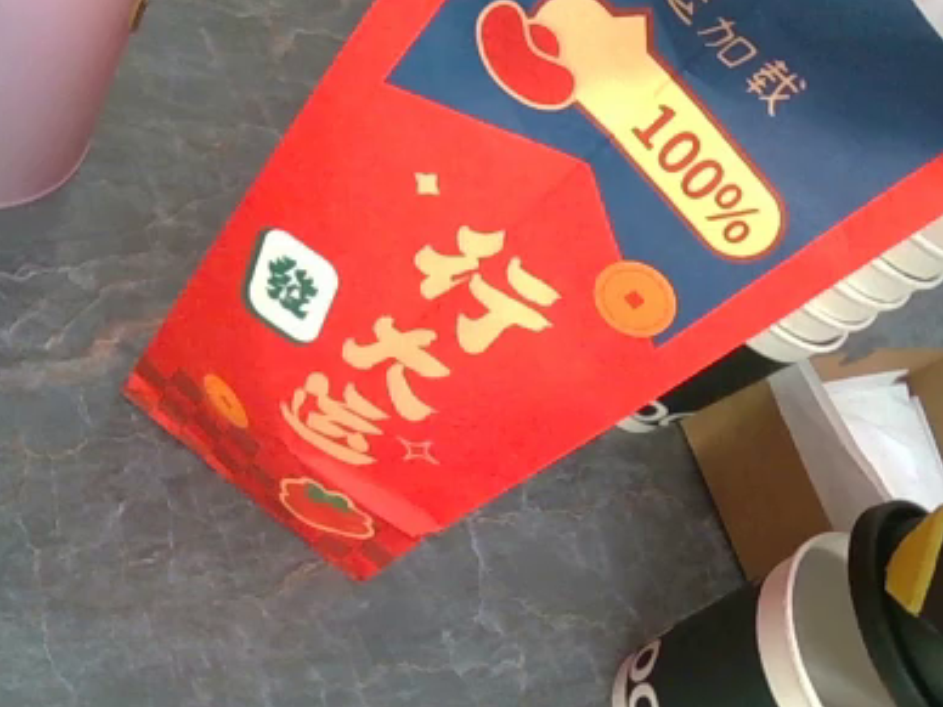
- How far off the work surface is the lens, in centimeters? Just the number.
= 30.7
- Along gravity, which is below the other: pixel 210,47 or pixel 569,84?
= pixel 210,47
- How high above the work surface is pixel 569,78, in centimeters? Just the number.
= 20.5
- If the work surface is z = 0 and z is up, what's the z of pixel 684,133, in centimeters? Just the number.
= 21.4
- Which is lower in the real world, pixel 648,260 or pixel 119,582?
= pixel 119,582
